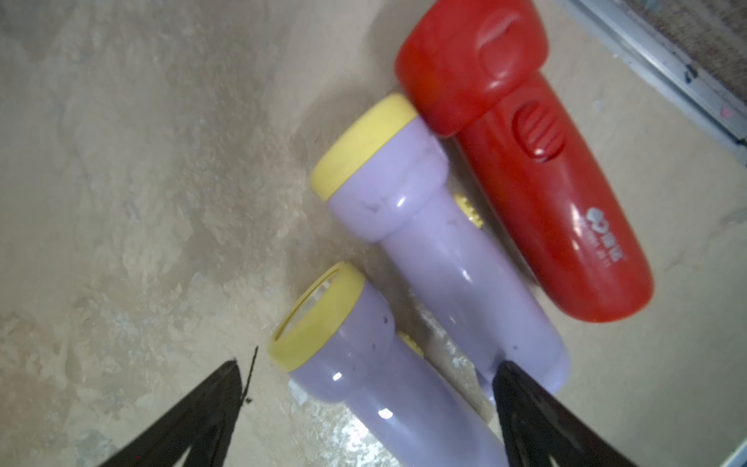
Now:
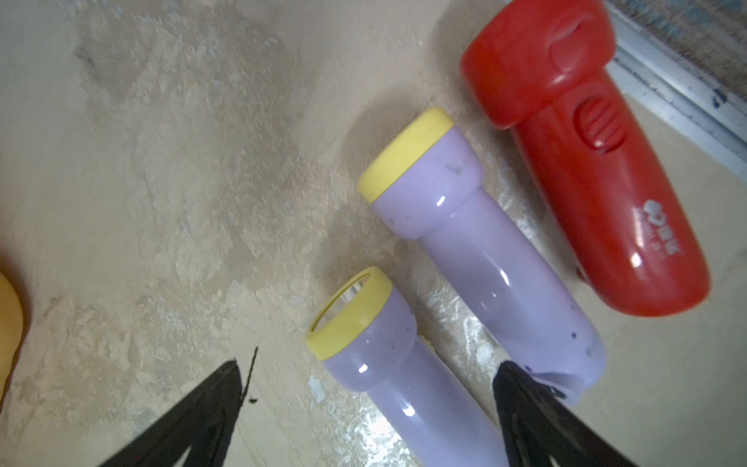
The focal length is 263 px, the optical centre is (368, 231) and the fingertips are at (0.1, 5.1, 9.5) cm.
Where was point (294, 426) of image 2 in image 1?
[273, 433]
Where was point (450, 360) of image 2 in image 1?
[433, 360]
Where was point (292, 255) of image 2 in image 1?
[265, 240]
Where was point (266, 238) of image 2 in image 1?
[234, 222]
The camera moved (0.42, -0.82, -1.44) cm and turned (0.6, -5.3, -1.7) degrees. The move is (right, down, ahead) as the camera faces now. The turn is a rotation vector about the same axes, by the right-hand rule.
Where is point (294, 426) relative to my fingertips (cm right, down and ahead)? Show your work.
Same point in image 1: (273, 433)
Lens distortion: small
Without the rotation = (273, 433) rotated by (-0.6, 5.3, 1.7) degrees = (293, 429)
Parallax in y = 429 - 426 = 3 px, too small to triangulate
Estimated depth ~ 16.2 cm
Right of the camera ~ -4.6 cm
Down from the camera ~ 11.2 cm
Offset = (right, down, depth) - fingertips = (-4.6, 11.2, 16.2) - (0.1, 5.1, 9.5) = (-4.7, 6.1, 6.7) cm
Between the fingers? no
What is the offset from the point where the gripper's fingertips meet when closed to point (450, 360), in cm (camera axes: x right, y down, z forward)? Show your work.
Same point in image 1: (433, 360)
Lens distortion: small
Without the rotation = (433, 360) rotated by (-0.6, 5.3, 1.7) degrees = (456, 369)
Parallax in y = 369 - 360 = 9 px, too small to triangulate
Estimated depth ~ 14.4 cm
Right of the camera ~ 4.5 cm
Down from the camera ~ 6.6 cm
Offset = (right, down, depth) - fingertips = (4.5, 6.6, 14.4) - (0.1, 5.1, 9.5) = (4.4, 1.5, 4.9) cm
Between the fingers? no
